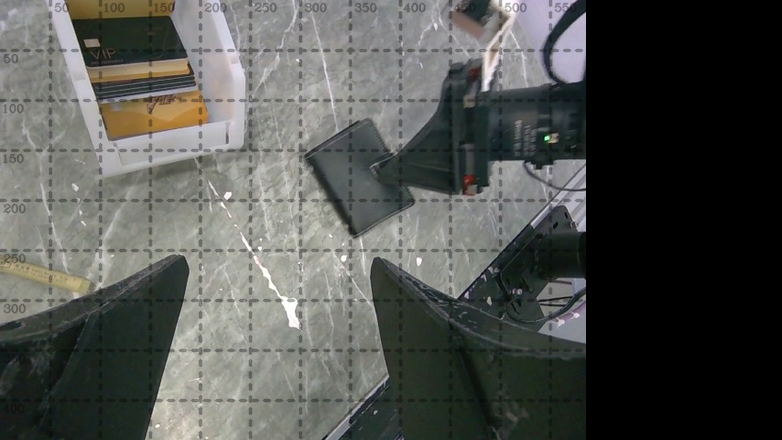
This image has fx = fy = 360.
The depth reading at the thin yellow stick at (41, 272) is 271 mm.
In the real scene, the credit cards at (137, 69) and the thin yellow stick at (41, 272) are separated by 185 mm, point to point.
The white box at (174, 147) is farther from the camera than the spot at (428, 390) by 206 mm.
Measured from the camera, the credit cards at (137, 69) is 310 mm away.
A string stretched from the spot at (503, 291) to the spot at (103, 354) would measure 524 mm.
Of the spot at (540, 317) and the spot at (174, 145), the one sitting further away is the spot at (540, 317).
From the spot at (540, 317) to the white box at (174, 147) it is 537 mm.
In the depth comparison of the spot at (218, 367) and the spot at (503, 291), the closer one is the spot at (218, 367).
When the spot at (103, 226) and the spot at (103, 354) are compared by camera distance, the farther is the spot at (103, 226).
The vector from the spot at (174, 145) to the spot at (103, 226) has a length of 92 mm.
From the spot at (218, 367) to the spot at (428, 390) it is 271 mm.
